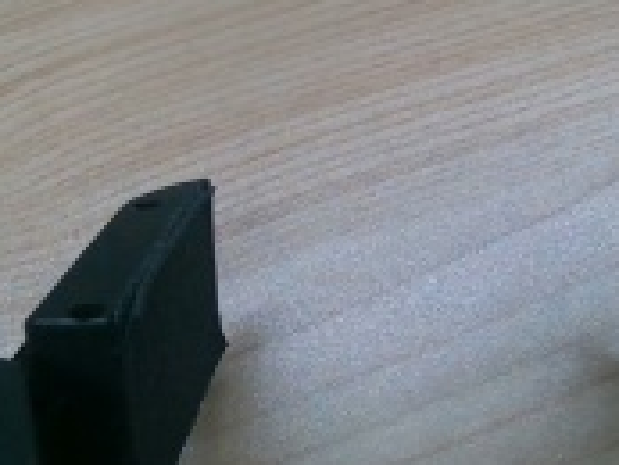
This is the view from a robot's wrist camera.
Prompt: Who's farther from the camera here, point (202, 137) or point (234, 409)? Use a full sentence.
Response: Of point (202, 137) and point (234, 409), the one farther from the camera is point (202, 137).

Prompt: Who's farther from the camera here, point (499, 287) or point (348, 69)? Use a full sentence.
Response: Of point (499, 287) and point (348, 69), the one farther from the camera is point (348, 69).

Prompt: Camera distance of point (384, 234) (m)? Use a full sentence.
Response: In this image, the depth of point (384, 234) is roughly 0.121 m.

Prompt: What distance separates point (123, 94) from the camera (m)? Use a full sentence.
Response: Looking through the camera, point (123, 94) is about 0.137 m away.

Prompt: Please tell me the depth of point (155, 105) as seen from the camera. (in m) Use a full sentence.
Response: The z-distance from the camera to point (155, 105) is 0.136 m.

